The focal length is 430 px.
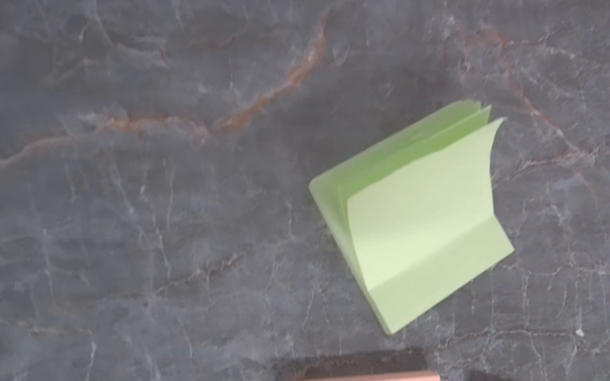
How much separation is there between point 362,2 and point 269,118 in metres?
0.078

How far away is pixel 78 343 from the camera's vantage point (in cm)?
17.2

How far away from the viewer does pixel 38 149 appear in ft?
0.612

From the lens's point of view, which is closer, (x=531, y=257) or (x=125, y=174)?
(x=125, y=174)

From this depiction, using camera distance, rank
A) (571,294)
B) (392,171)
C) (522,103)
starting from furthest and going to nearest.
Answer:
(522,103) → (571,294) → (392,171)

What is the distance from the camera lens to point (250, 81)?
210 millimetres

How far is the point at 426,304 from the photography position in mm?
189

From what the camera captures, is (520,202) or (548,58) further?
(548,58)

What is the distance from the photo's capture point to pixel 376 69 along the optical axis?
0.224m

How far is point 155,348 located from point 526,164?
0.663 ft

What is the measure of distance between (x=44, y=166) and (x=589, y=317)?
269mm

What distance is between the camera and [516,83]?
9.35 inches

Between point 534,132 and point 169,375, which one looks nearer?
point 169,375

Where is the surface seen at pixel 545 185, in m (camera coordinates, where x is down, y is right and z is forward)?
(-0.002, 0.129, 0.226)

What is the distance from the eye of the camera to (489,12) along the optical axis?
0.802 ft

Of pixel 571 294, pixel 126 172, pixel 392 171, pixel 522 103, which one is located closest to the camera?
pixel 392 171

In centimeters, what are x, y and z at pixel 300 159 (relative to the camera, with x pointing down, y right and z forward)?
(-1.3, -0.1, 20.6)

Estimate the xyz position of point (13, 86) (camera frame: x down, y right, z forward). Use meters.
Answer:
(-0.039, -0.121, 0.191)

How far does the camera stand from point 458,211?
194mm

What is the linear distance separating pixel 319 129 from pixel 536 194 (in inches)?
4.73

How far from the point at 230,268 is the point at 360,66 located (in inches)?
4.48

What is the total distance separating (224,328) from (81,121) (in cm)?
10.3

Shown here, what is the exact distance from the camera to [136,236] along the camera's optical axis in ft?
0.608
